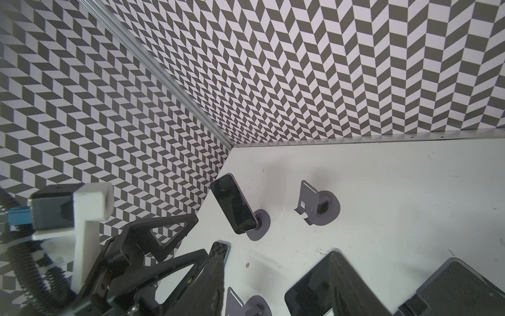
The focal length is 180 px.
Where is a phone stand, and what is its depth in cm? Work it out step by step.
Position in the image: (323, 213)
Endpoints: (299, 199), (337, 216)
Size in pixels = sqrt((337 - 299)^2 + (216 - 199)^2) = 42 px
True size ≈ 9.7 cm
Distance = focal length * true size / size in pixels = 180 * 9.7 / 42 = 41.6 cm
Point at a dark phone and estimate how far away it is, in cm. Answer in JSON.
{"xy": [307, 297], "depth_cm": 35.5}
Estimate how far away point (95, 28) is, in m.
0.500
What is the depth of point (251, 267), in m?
0.448
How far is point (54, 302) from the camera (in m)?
0.143
